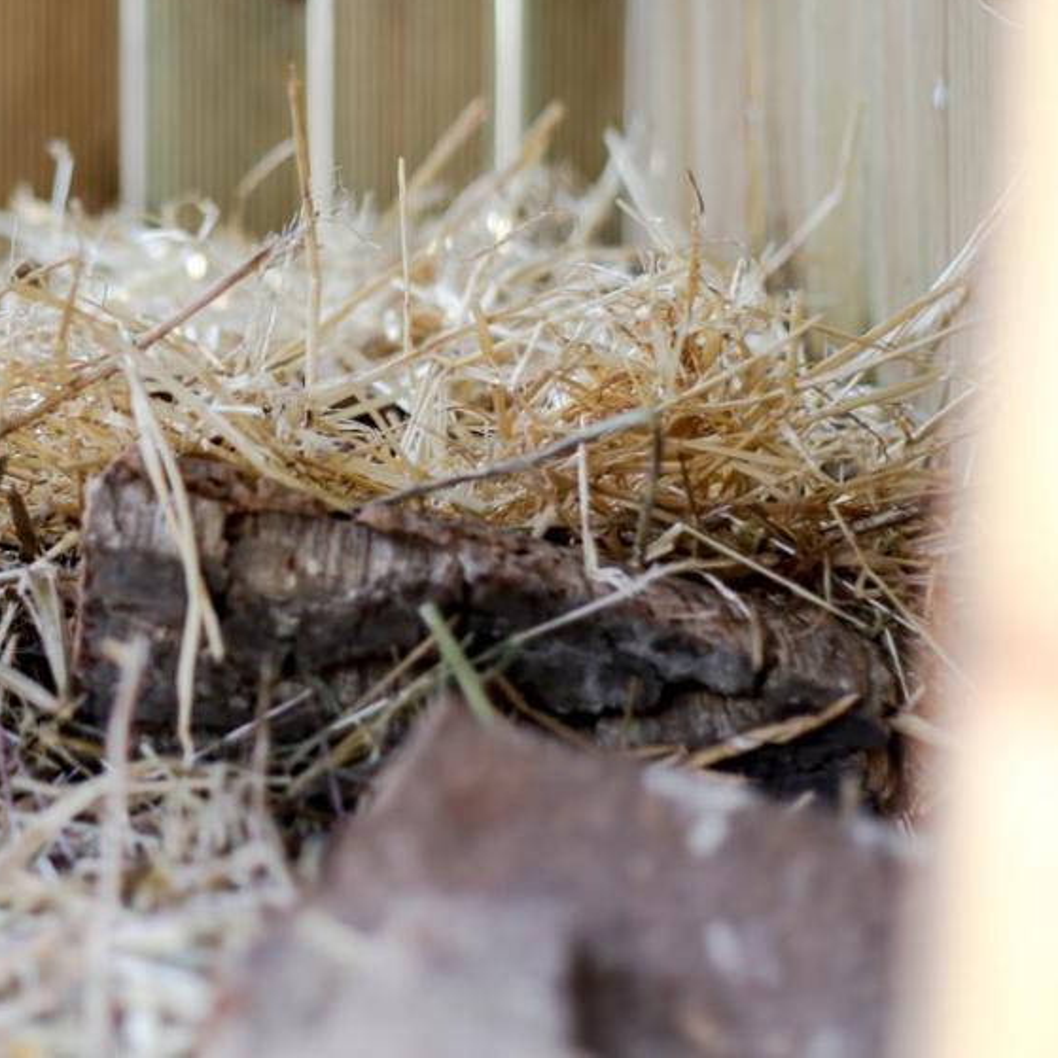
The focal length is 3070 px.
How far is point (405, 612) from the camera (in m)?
0.882
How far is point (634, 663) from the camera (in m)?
0.888
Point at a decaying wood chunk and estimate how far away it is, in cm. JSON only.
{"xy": [491, 597], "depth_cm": 88.3}
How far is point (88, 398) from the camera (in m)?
1.049
